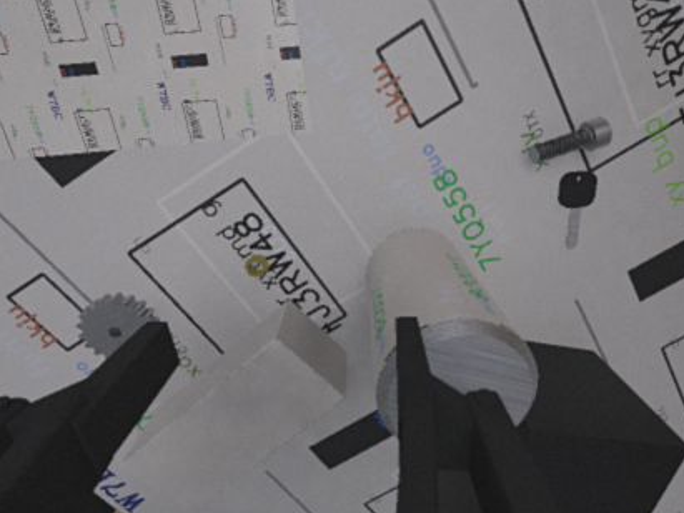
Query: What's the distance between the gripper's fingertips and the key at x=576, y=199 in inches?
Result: 8.4
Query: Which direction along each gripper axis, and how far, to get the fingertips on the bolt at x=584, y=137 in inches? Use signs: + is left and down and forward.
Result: [-6.0, -1.7, +5.3]
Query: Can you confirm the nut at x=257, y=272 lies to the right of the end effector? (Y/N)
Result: N
